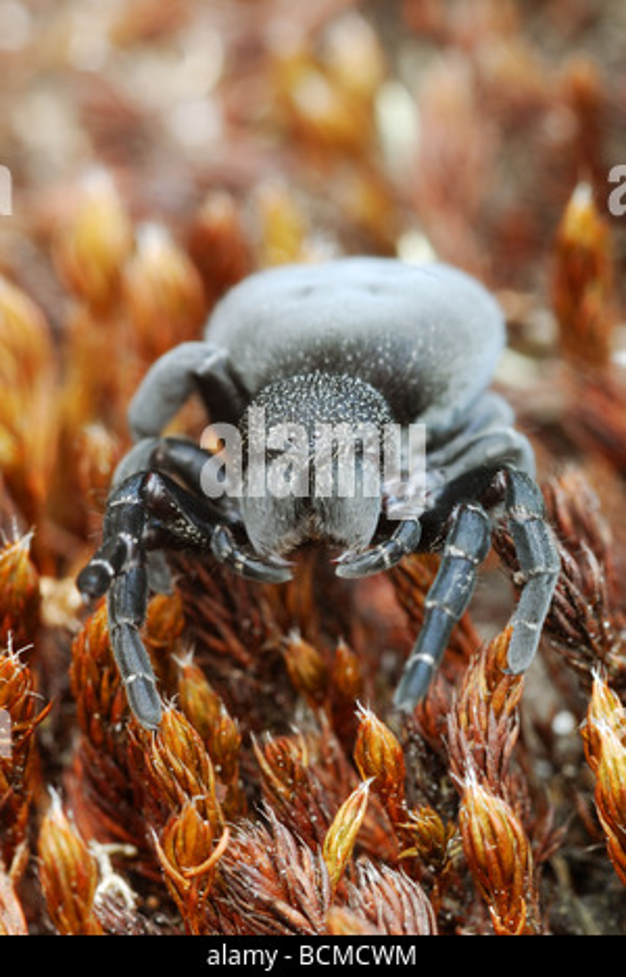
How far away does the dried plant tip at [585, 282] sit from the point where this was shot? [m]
0.046 m from the camera.
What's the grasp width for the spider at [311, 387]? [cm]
Roughly 1.2 cm.
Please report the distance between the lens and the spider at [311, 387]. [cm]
It's roughly 3.7 cm from the lens.
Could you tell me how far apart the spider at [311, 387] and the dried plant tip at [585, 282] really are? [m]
Approximately 0.013 m.
